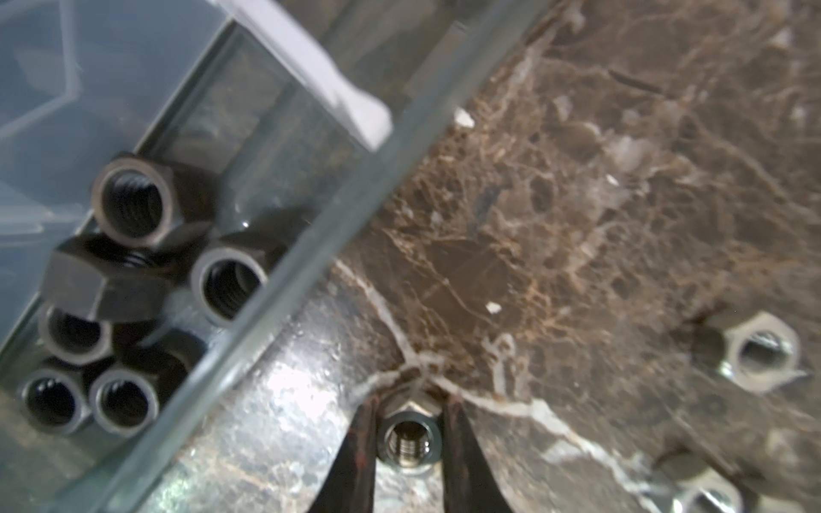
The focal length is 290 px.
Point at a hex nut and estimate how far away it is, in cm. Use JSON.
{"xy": [152, 205], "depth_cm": 8.2}
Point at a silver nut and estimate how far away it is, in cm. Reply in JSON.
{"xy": [688, 488], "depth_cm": 9.3}
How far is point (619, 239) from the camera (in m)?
0.09
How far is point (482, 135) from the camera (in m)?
0.09
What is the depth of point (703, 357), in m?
0.09
